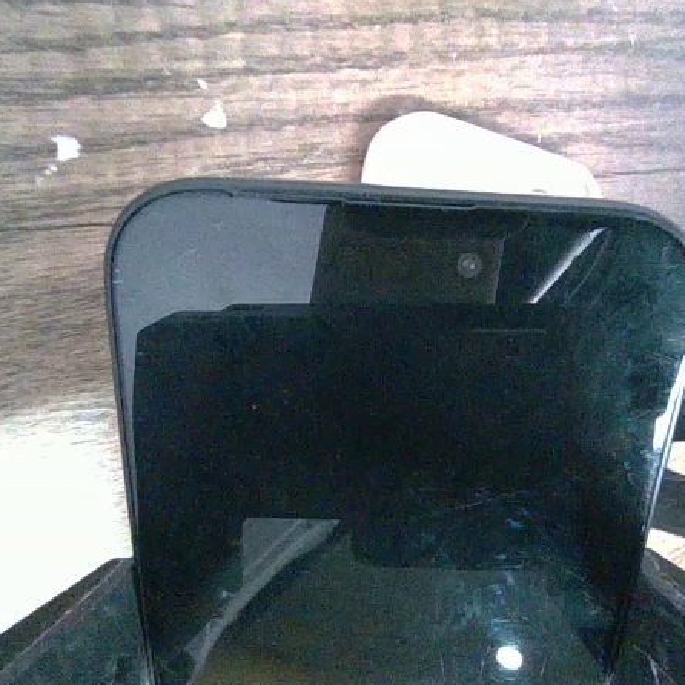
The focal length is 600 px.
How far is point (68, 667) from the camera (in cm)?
7.2
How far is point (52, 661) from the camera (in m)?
0.068
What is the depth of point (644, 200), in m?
0.204
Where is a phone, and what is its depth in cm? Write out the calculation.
Location: (398, 401)
Edge pixels: (125, 456), (665, 456)
Size in pixels = 665 - 125 = 540 px
Physical size ≈ 7.0 cm
Depth = focal length × physical size / size in pixels = 600 × 7.0 / 540 = 7.8 cm
